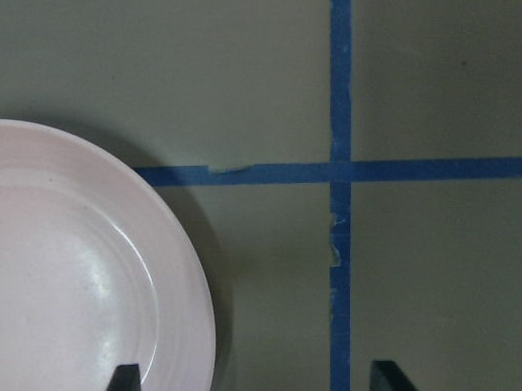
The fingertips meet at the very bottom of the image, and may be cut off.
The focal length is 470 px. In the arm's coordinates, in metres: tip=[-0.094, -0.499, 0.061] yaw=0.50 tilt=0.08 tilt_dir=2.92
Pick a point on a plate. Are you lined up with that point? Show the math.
Plate: at (45, 271)
Where the gripper would land: (252, 317)
Gap right in the picture ≈ -0.105 m
Gap up in the picture ≈ 0.025 m
Picture right, in the arm's axes = (cos(yaw), sin(yaw)) = (cos(0.50), sin(0.50)) = (0.878, 0.479)
Picture up, in the arm's axes = (-sin(yaw), cos(yaw)) = (-0.479, 0.878)
Move = gap right × picture right + gap up × picture up = -0.105 × (0.878, 0.479) + 0.025 × (-0.479, 0.878) = (-0.104, -0.028) m
Target = tip + move = (-0.094, -0.499) + (-0.104, -0.028) = (-0.198, -0.527) m
Distance to move = √((-0.104)² + (-0.028)²) = 0.108 m
Lined up (within 0.02 m)? 0.108 ≥ 0.02, so no
